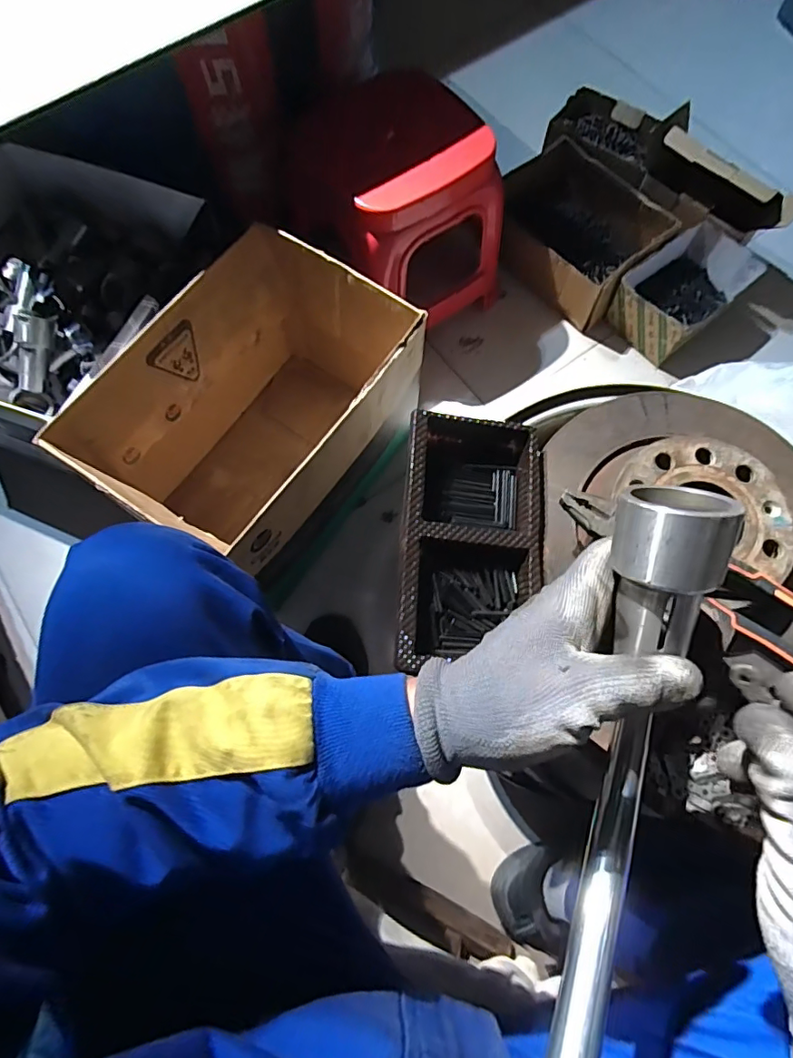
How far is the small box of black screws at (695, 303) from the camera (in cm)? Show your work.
Edge pixels: (622, 338), (735, 241)
True span: about 26.4 cm
Span in the image = sqrt((735 - 622)^2 + (338 - 241)^2) = 149 px
Focal length: about 520 px
Distance = focal length * true span / span in the image = 520 * 26.4 / 149 = 92.1 cm
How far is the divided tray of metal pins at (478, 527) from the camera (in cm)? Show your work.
Edge pixels: (428, 411), (415, 674)
True span: about 23.1 cm
Span in the image = sqrt((428 - 415)^2 + (674 - 411)^2) = 263 px
Distance = focal length * true span / span in the image = 520 * 23.1 / 263 = 45.7 cm
